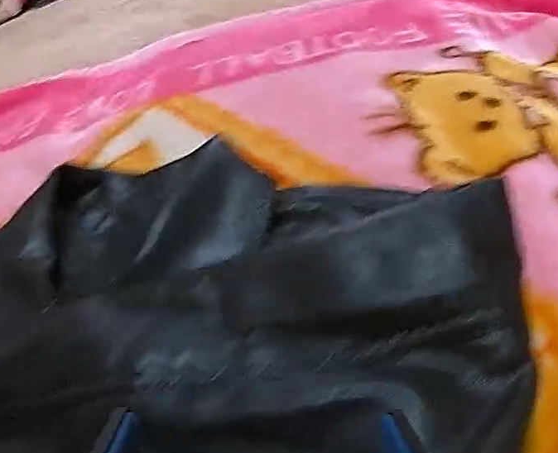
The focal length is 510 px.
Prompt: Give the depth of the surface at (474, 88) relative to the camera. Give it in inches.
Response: Approximately 13.7 in.

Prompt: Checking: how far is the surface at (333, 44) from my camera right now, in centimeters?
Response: 47.1 cm.

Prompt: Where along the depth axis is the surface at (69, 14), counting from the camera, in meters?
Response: The camera is 1.191 m from the surface at (69, 14).

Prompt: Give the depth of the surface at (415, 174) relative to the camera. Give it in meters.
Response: Depth: 0.285 m.

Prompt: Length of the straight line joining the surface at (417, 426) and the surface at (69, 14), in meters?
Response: Roughly 1.364 m.

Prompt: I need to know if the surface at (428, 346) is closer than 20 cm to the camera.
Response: Yes

